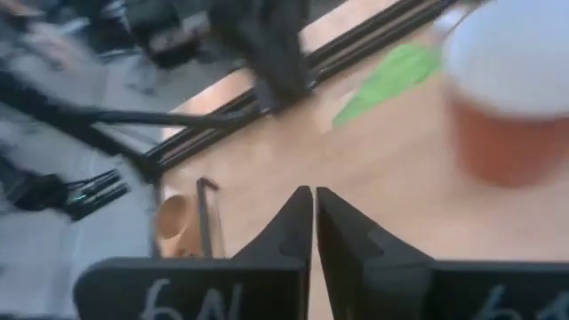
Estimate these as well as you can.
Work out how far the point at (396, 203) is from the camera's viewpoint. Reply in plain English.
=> The camera is separated from the point at (396, 203) by 26.0 cm.
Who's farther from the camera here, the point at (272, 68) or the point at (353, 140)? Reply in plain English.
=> Of the point at (272, 68) and the point at (353, 140), the one sitting further away is the point at (353, 140).
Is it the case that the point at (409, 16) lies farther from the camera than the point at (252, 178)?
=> yes
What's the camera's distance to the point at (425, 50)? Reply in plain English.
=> The distance from the camera to the point at (425, 50) is 50.4 cm.
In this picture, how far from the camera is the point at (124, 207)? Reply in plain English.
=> The scene depth at the point at (124, 207) is 69.2 cm.
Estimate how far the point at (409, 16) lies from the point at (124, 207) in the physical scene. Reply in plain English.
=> In the real scene, the point at (124, 207) and the point at (409, 16) are separated by 75.0 cm, point to point.
